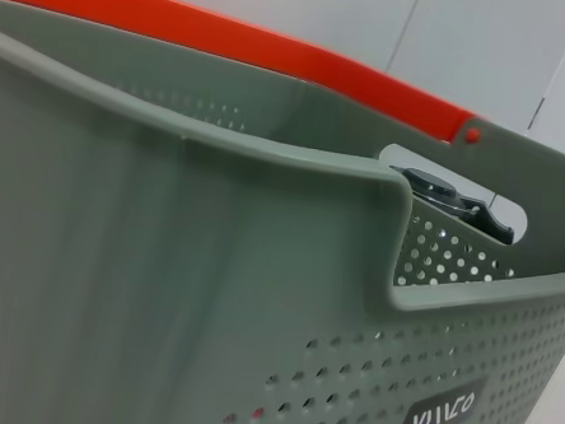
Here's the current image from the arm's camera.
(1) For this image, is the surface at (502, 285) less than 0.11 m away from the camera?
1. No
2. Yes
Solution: 1
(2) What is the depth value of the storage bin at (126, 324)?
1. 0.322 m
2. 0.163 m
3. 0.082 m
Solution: 2
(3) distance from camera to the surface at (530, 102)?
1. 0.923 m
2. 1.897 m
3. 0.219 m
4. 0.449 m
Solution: 1
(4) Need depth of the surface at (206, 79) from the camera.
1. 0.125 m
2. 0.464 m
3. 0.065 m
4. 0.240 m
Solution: 2
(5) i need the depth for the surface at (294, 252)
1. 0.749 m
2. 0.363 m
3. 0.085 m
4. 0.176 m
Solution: 4
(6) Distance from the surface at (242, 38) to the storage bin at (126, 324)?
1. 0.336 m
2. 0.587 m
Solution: 1
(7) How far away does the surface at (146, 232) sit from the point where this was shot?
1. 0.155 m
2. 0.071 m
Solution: 1
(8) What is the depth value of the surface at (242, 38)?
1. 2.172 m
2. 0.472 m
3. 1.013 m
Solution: 2
